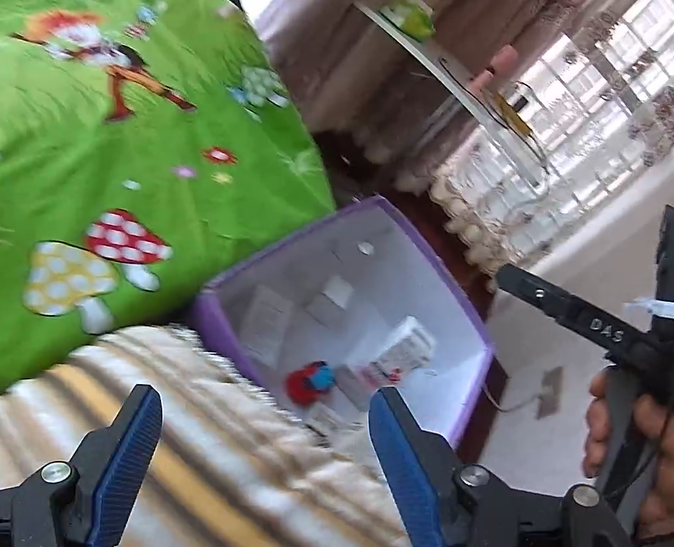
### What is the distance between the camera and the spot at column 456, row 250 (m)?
Around 1.852 meters.

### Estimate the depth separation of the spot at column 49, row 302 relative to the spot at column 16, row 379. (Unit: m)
The gap is 0.034 meters.

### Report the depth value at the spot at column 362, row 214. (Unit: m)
I'd estimate 0.504 meters.

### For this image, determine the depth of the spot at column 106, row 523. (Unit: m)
It's roughly 0.058 meters from the lens.

